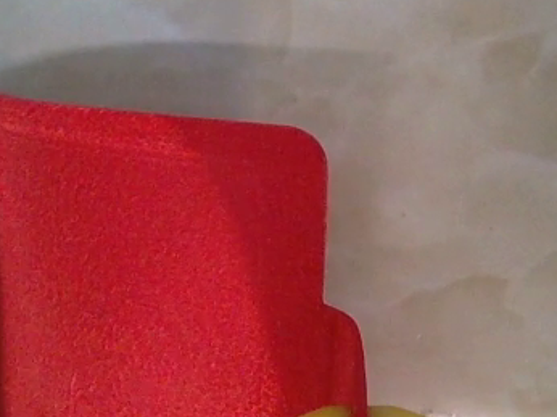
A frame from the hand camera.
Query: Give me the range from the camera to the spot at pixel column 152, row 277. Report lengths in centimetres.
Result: Close to 12 centimetres.
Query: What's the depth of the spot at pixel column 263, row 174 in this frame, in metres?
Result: Depth: 0.11 metres.
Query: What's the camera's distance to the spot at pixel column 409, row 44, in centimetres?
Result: 10 centimetres or so.
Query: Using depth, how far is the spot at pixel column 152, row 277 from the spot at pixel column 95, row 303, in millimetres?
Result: 14 millimetres
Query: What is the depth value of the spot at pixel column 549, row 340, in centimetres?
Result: Depth: 10 centimetres.
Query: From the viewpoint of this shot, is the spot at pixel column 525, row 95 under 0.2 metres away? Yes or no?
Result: yes
